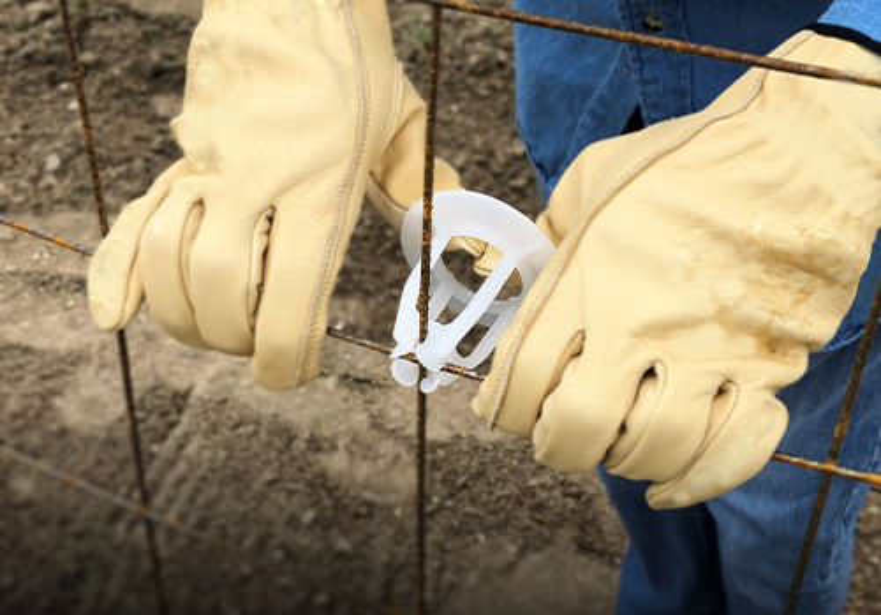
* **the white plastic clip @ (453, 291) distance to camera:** 0.718 m
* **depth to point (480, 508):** 1.062 m
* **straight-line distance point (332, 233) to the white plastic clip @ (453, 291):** 0.071 m
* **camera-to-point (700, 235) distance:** 0.631 m
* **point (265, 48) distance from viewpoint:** 0.679 m
